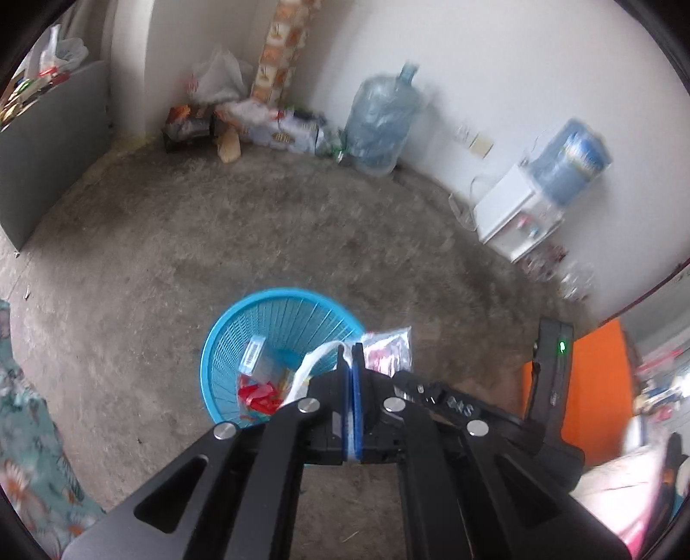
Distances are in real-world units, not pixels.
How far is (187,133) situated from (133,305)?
59.2 centimetres

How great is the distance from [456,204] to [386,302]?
2.518ft

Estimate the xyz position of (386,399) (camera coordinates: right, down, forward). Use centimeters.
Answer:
(1.3, 3.7, 8.3)

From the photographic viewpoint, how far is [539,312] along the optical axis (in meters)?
1.05

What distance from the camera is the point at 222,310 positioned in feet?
1.81

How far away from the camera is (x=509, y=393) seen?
2.412 ft

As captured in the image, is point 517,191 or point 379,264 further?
point 517,191

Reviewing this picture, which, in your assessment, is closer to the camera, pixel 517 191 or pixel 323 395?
pixel 323 395

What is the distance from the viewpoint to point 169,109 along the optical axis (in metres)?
0.67

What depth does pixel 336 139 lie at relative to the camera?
36.75 inches

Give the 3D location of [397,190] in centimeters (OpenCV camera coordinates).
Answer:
(21.1, -41.0, 102.6)

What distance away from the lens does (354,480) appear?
0.48 meters

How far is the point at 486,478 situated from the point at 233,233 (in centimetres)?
72.1

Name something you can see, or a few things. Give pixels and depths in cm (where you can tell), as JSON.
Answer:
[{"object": "floral bedspread", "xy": [26, 431]}, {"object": "white tissue", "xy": [307, 364]}, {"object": "blue plastic basket", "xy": [259, 319], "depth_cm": 39.6}, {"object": "wrapper", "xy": [388, 349]}, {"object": "grey cabinet", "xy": [48, 142]}, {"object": "white water dispenser", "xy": [518, 216]}]

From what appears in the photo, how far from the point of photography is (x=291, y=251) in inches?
27.38

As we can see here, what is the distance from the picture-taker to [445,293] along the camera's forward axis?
0.84 metres

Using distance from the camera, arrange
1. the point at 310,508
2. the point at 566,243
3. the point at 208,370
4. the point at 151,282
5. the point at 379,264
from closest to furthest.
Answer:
1. the point at 208,370
2. the point at 310,508
3. the point at 151,282
4. the point at 379,264
5. the point at 566,243

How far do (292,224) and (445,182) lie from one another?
0.88 m
